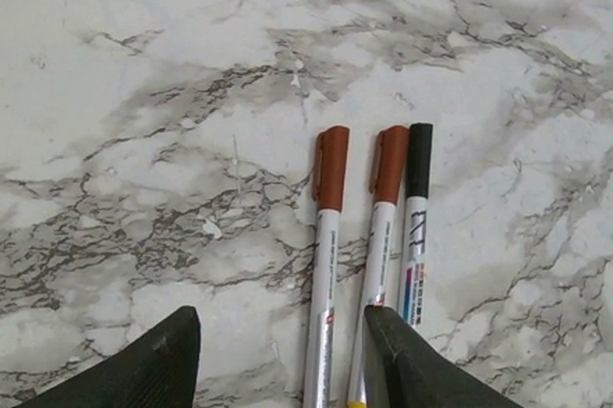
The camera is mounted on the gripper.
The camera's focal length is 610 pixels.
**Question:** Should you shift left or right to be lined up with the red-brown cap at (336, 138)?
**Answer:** right

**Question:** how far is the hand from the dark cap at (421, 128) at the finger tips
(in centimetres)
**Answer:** 18.1 centimetres

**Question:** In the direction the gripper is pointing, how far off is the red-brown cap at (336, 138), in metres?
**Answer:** 0.133 metres

